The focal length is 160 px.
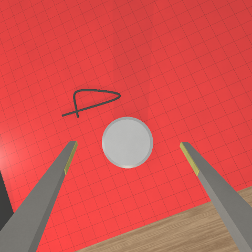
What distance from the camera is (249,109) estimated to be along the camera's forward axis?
30.9cm

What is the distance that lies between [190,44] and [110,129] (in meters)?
0.259

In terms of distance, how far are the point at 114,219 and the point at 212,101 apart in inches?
11.92

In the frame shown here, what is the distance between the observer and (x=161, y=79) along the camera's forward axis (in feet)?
1.059

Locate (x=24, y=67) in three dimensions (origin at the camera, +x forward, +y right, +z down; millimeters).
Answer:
(343, -234, -133)

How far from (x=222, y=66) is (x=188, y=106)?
103 mm

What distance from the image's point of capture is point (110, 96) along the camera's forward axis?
326mm

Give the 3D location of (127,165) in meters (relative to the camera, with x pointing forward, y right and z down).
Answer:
(0.194, 0.001, 0.049)

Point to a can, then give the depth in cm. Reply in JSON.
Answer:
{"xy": [127, 142], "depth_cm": 19.6}

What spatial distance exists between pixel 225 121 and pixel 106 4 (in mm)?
351

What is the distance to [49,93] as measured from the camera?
33.5 cm

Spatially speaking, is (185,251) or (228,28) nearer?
(228,28)

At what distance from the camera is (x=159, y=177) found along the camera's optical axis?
30.9 centimetres

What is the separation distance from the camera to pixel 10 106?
1.108ft

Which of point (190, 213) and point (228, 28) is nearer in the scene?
point (228, 28)

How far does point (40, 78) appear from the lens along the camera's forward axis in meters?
0.338

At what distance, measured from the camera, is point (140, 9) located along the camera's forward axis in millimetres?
337
